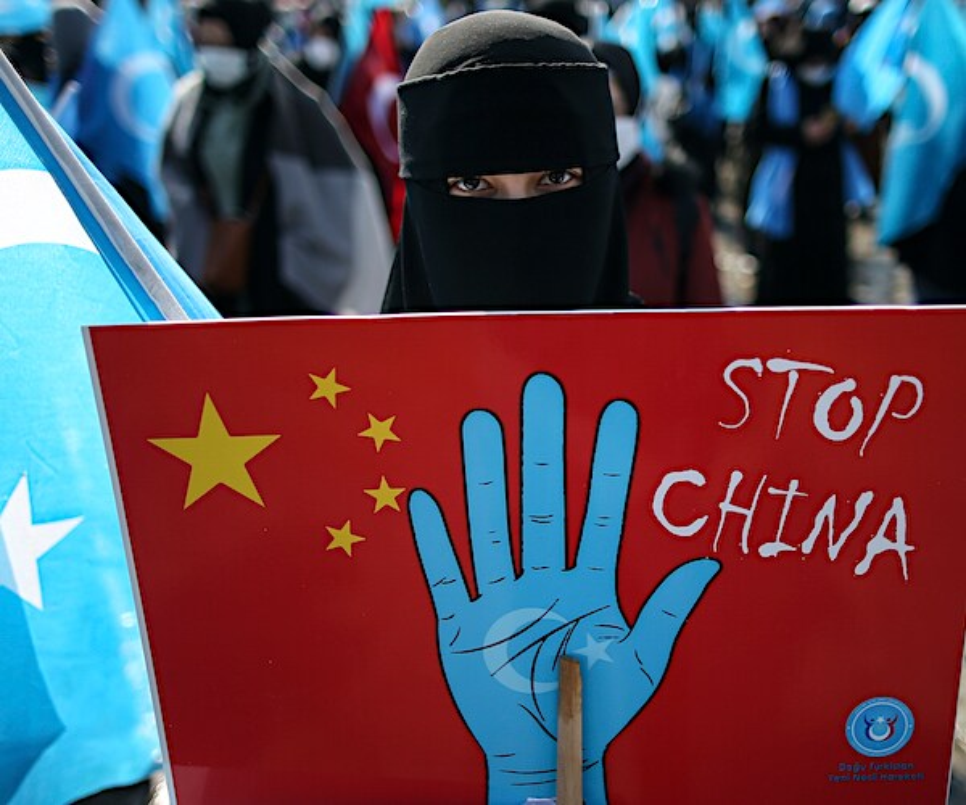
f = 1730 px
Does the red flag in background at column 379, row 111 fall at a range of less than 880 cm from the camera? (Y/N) Y
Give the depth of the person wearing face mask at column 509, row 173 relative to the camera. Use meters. approx. 1.468 m
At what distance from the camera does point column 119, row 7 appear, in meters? approx. 3.596 m
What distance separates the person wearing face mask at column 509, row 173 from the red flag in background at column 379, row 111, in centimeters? approx. 321.3 cm
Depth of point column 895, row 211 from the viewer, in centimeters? approx. 323.2 cm
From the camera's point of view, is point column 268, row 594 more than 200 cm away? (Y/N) N
